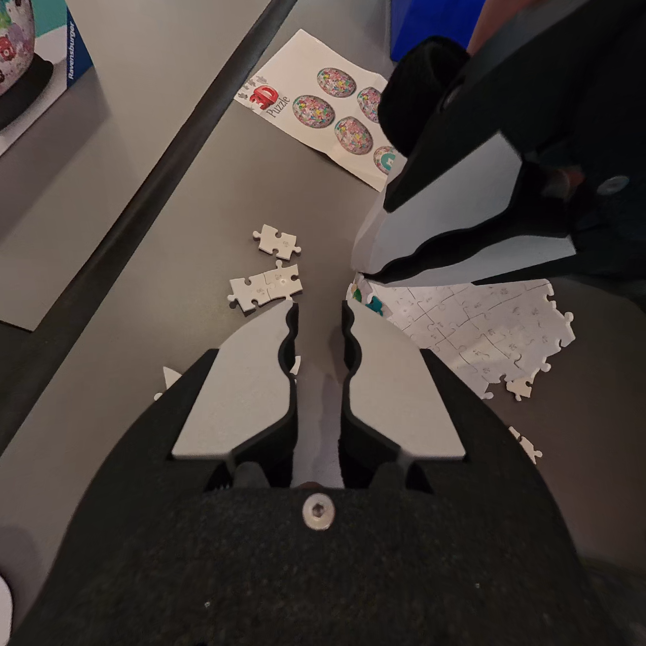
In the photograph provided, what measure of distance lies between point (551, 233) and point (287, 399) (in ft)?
0.35

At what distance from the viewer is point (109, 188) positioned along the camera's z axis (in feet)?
0.70

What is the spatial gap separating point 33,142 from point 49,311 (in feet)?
0.45

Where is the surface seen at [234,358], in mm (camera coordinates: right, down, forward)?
(-29, 12, 90)

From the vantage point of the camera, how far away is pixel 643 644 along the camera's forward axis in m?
0.19

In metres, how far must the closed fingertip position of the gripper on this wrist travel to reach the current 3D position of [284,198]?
0.16

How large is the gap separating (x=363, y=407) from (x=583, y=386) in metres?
0.35

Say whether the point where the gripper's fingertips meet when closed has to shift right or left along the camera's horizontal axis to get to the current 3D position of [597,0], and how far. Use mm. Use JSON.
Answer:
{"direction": "right", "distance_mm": 51}

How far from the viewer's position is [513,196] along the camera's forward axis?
8.7 centimetres

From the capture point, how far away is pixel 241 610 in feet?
0.13

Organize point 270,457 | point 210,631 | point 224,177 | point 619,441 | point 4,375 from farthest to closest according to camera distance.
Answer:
point 619,441, point 224,177, point 4,375, point 270,457, point 210,631

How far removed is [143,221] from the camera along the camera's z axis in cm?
21.4

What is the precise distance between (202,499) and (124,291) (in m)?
0.20

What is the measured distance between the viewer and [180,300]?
20.6 centimetres

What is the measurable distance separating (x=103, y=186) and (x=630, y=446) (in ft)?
1.82

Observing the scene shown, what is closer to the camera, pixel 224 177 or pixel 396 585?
pixel 396 585

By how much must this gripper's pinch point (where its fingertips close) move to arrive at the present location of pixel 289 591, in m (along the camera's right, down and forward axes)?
(-0.004, 0.049, -0.103)

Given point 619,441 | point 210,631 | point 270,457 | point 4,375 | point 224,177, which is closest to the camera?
point 210,631

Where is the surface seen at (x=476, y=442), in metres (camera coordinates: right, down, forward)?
(0.037, 0.029, 0.065)

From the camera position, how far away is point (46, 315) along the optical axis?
0.18m

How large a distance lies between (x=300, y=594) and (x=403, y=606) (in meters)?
0.01

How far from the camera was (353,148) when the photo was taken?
0.953ft

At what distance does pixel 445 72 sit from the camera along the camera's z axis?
0.277 ft

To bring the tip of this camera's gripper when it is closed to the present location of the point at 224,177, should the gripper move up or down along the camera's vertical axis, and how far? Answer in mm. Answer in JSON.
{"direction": "up", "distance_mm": 120}

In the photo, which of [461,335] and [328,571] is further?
[461,335]

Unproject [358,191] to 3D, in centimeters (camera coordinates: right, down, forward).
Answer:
(3.7, -13.5, 27.9)

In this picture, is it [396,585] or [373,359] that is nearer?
[396,585]
